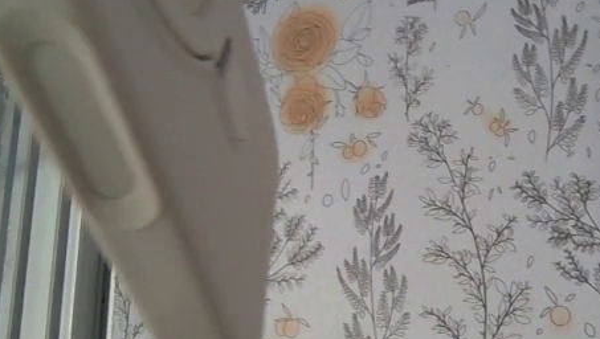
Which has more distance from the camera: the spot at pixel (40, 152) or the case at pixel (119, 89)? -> spot at pixel (40, 152)
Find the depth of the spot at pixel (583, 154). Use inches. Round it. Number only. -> 10
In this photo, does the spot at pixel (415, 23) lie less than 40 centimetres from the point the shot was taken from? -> Yes.
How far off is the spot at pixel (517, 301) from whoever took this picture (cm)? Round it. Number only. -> 25
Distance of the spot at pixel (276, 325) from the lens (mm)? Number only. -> 297
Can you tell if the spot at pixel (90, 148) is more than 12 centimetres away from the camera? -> No.
